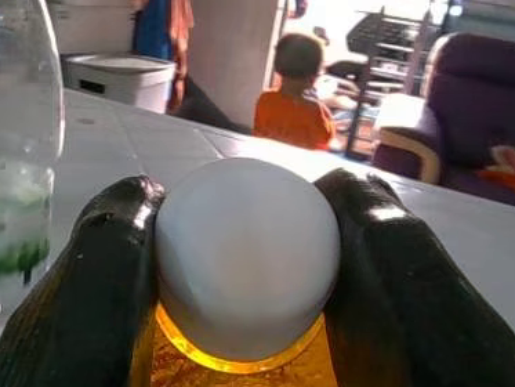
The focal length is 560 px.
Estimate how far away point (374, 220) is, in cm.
7.5
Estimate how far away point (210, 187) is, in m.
0.084
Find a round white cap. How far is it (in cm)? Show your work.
Pixel: (246, 232)
Opposite edges: (247, 159), (247, 360)
Size in the image = 360 − 159 = 201 px
True size ≈ 3.0 cm
Depth = focal length × true size / size in the image = 560 × 3.0 / 201 = 8.4 cm
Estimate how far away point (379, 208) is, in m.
0.078
